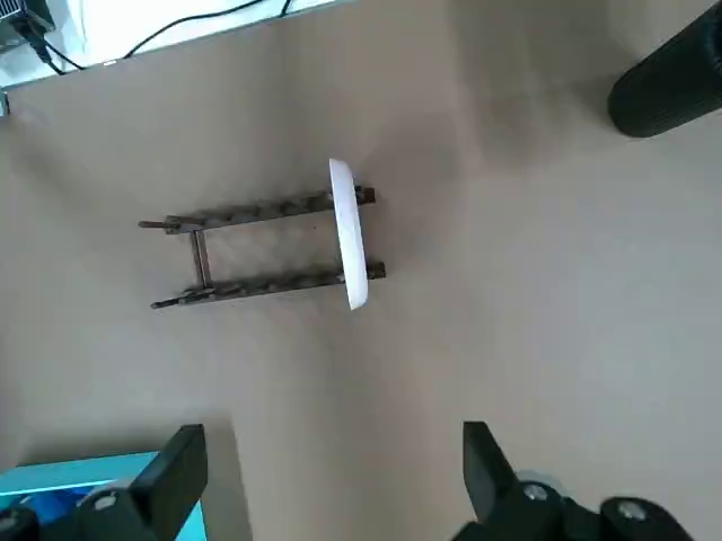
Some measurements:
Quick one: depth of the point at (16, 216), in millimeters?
670 mm, roughly.
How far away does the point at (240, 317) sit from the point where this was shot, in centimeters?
It's about 65 cm away.
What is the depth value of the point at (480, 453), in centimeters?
It's about 12 cm away.
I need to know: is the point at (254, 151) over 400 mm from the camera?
Yes.
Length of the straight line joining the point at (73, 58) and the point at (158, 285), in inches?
They're about 14 in apart.
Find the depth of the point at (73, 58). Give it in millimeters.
The depth is 647 mm.
